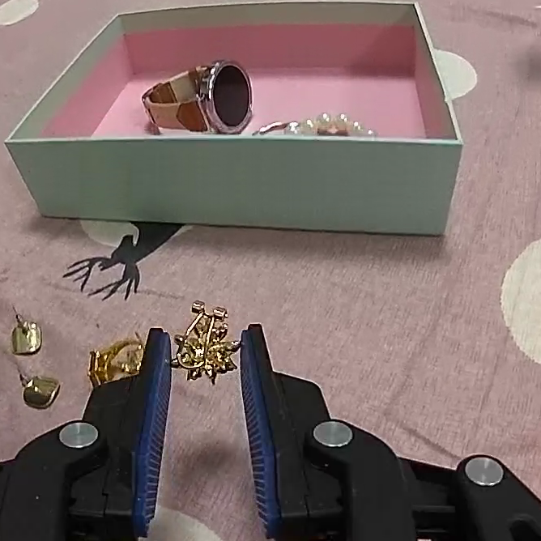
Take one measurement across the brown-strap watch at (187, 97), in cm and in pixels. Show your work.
Physical size ≈ 6.5 cm
Endpoints: (142, 97), (251, 97)
Size in the image = 251 - 142 = 109 px
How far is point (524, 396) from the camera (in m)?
0.136
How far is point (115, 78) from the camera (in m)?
0.320
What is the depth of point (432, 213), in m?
0.189
